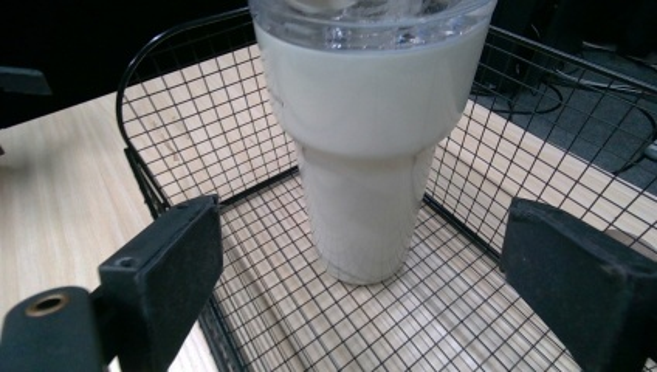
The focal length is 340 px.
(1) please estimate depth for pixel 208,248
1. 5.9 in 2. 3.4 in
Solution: 2.
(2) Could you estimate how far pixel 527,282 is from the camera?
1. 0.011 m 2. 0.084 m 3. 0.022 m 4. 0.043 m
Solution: 2.
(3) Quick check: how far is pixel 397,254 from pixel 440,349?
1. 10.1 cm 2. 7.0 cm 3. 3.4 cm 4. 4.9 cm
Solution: 2.
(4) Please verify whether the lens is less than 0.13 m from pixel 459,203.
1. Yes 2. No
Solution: 2.
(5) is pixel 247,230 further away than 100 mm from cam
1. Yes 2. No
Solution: 1.
